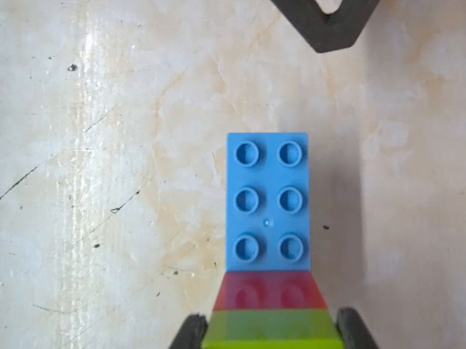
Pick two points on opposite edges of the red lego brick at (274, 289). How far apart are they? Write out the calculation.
True span ~ 3.0 cm
Opposite edges: (220, 291), (318, 289)
Apparent span = sqrt((318 - 220)**2 + (291 - 289)**2) = 98 px
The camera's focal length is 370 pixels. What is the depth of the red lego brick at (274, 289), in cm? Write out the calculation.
Depth = focal length * true span / apparent span = 370 * 3.0 / 98 = 11.3 cm
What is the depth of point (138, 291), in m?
0.191
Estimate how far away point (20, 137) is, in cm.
19.7
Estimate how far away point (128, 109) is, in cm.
20.0
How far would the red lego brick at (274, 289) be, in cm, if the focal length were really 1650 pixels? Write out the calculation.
Depth = focal length * true span / apparent span = 1650 * 3.0 / 98 = 50.5 cm
